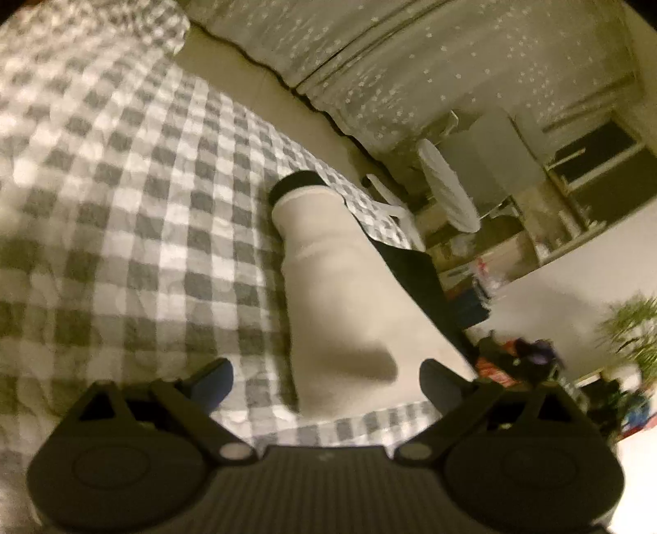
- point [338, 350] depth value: 16.6 cm.
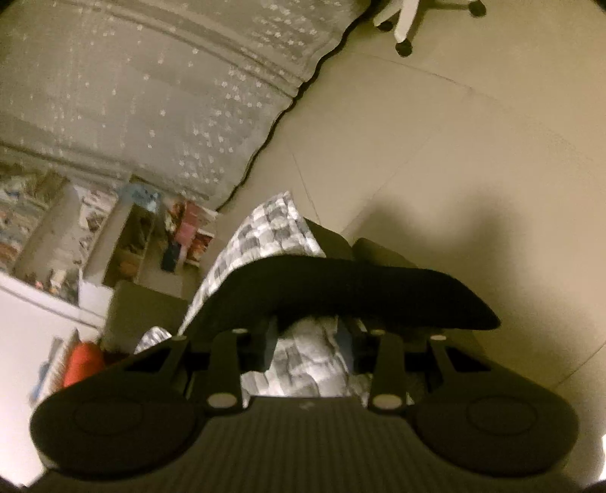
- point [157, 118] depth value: 135.6 cm.
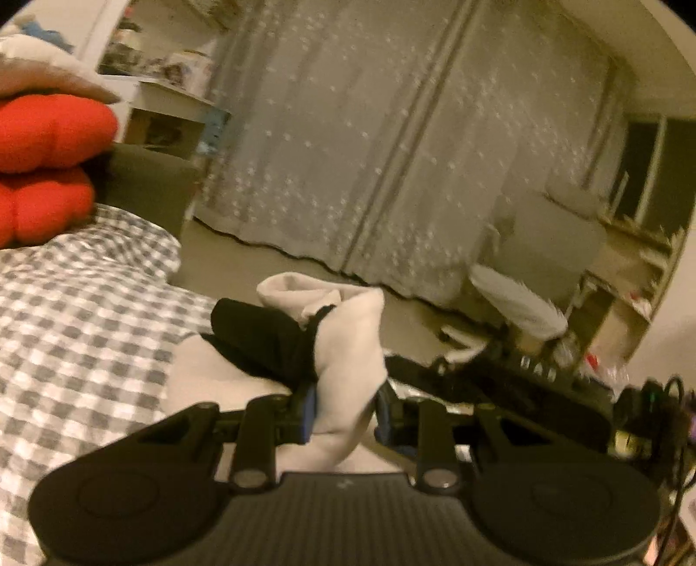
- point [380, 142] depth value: 163.0 cm.
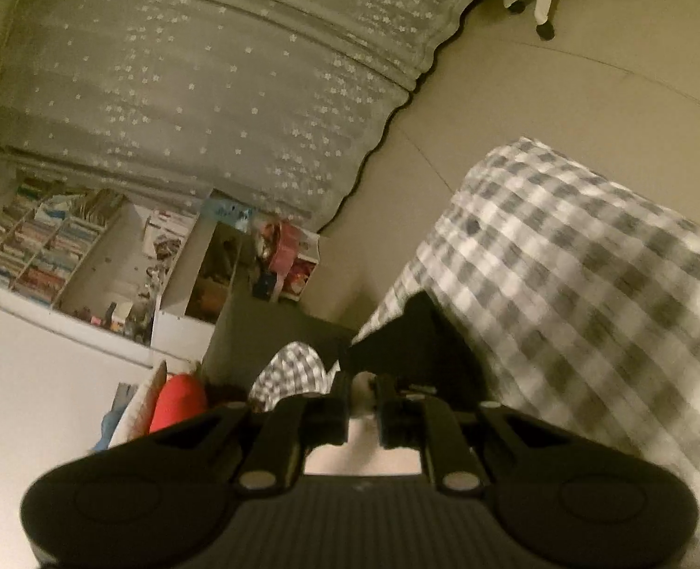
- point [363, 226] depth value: 160.4 cm.
